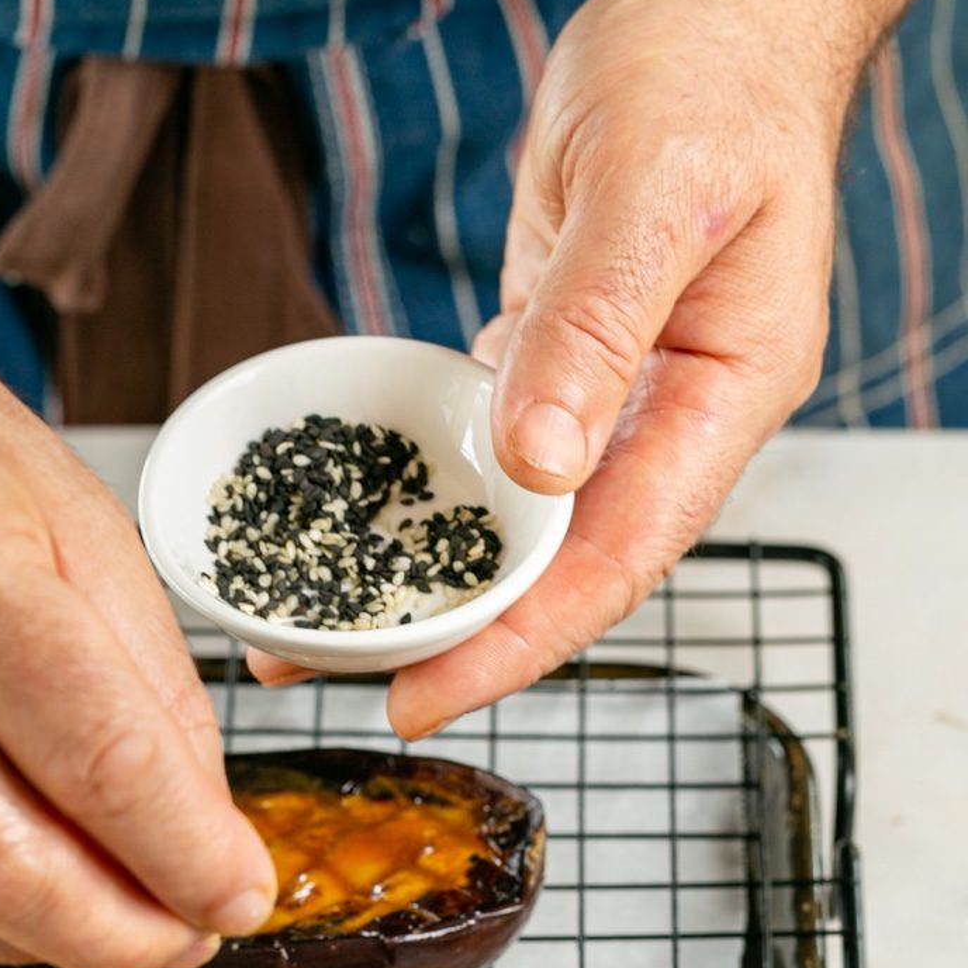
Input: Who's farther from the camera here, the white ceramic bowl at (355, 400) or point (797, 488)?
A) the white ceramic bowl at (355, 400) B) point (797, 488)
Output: B) point (797, 488)
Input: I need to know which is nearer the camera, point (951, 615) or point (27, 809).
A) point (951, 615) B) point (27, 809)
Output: B) point (27, 809)
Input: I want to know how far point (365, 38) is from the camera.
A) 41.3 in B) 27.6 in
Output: B) 27.6 in
